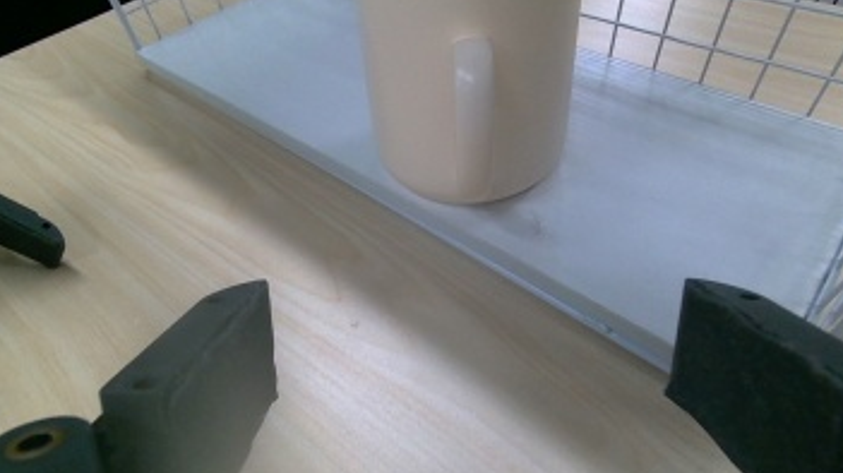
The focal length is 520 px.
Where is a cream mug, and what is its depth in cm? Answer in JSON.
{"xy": [467, 46], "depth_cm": 16.2}
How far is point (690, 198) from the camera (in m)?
0.216
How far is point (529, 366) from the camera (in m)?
0.187
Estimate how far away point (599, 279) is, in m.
0.191
